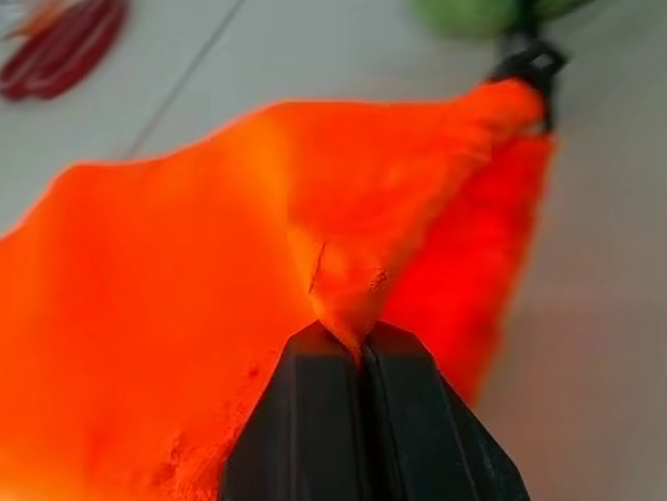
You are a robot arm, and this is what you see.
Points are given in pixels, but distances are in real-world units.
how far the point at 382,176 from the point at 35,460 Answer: 96 mm.
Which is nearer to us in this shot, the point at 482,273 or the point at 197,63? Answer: The point at 482,273.
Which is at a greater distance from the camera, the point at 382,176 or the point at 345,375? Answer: The point at 382,176.
